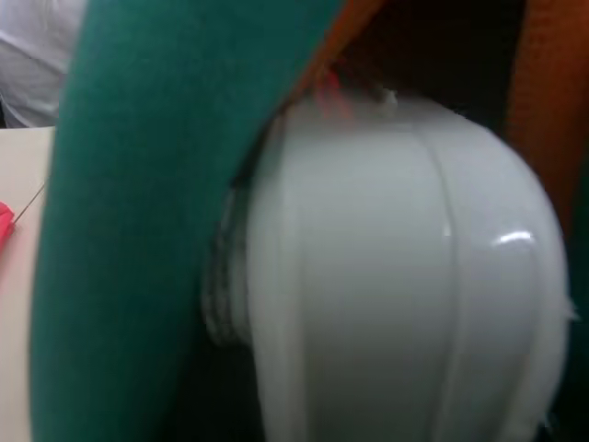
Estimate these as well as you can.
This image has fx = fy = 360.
> Estimate the camera's range to the white box @ (386, 276).
a) 0.035 meters
b) 0.053 meters
b)
> Distance of the surface at (398, 238) from the lens?
a) 0.202 meters
b) 0.028 meters
c) 0.055 meters
d) 0.105 meters
c)
> i need the depth for the surface at (350, 166)
a) 0.030 meters
b) 0.062 meters
b)
